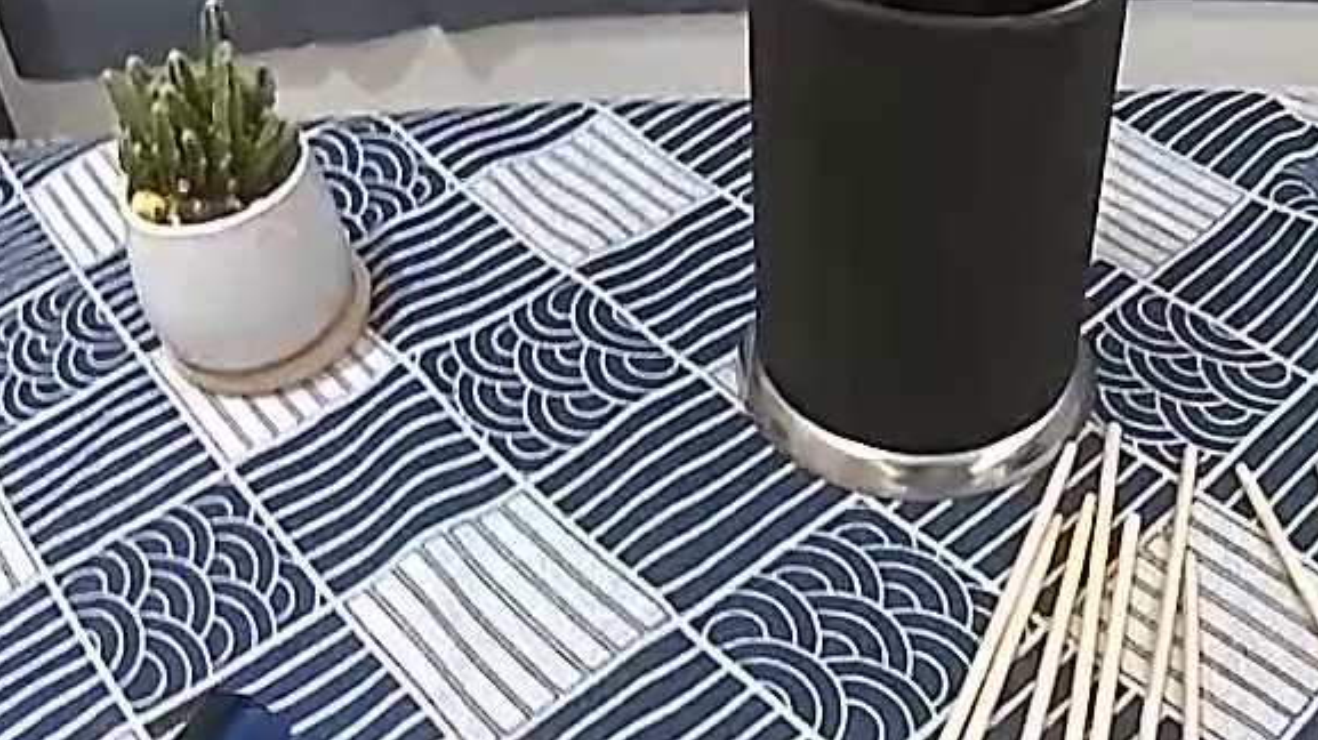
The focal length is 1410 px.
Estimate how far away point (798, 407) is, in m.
0.45
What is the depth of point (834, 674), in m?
0.39
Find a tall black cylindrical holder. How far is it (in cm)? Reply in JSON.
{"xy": [933, 23], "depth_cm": 34.6}
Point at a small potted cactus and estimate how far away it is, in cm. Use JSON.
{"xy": [236, 231], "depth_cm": 42.9}
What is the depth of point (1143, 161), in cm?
58.3
